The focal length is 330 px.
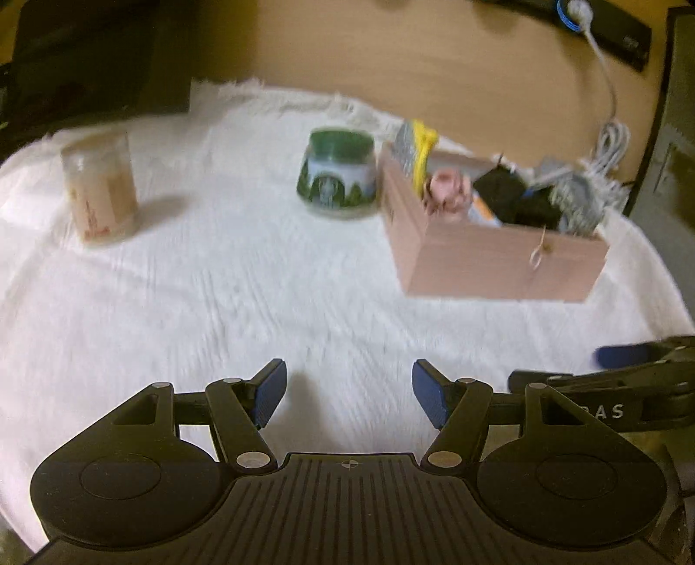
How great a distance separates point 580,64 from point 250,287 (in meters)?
0.508

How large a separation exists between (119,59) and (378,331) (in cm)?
55.7

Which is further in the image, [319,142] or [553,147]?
[553,147]

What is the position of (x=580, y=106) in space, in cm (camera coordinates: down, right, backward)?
(-26.1, 32.8, -32.6)

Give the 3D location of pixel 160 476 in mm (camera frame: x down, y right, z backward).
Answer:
(38, -38, -49)

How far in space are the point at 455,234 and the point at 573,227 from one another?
145 mm

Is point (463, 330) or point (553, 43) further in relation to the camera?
point (553, 43)

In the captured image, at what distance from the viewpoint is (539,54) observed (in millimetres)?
305

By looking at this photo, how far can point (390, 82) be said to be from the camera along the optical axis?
0.394 metres

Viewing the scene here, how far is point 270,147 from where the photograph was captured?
15.56 inches

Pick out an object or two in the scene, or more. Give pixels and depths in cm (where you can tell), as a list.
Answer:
- grey frayed cloth (574, 200): 25.3 cm
- white cable (608, 139)
- white fringed cloth (217, 270): 24.3 cm
- pink box (495, 257): 22.6 cm

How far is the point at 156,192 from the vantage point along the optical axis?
0.338m

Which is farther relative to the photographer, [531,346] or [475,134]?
[475,134]

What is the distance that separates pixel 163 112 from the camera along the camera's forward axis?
0.358m

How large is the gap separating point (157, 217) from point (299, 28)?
0.346 metres

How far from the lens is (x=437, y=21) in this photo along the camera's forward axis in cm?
32.2

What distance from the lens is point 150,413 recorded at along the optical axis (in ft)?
0.250

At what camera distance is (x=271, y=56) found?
0.404m
